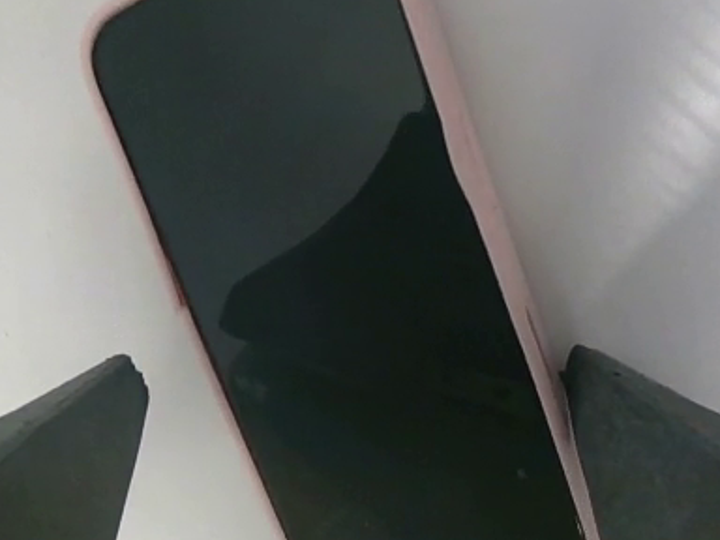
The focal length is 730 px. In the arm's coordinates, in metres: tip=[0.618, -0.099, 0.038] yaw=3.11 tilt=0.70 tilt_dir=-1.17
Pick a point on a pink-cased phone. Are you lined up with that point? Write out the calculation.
Pink-cased phone: at (332, 250)
Spot straight below the gripper: (365, 354)
Error right in the image ≈ -0.007 m
Error up in the image ≈ 0.022 m
Image right, in the arm's axes = (cos(yaw), sin(yaw)) = (cos(3.11), sin(3.11)) = (-1.000, 0.032)
Image up, in the arm's axes = (-sin(yaw), cos(yaw)) = (-0.032, -1.000)
Move = error right × image right + error up × image up = -0.007 × (-1.000, 0.032) + 0.022 × (-0.032, -1.000) = (0.006, -0.022) m
Target = tip + move = (0.618, -0.099) + (0.006, -0.022) = (0.624, -0.121) m
Length of the move = √(0.006² + (-0.022)²) = 0.023 m
Lined up (within 0.02 m)? 0.023 ≥ 0.02, so no
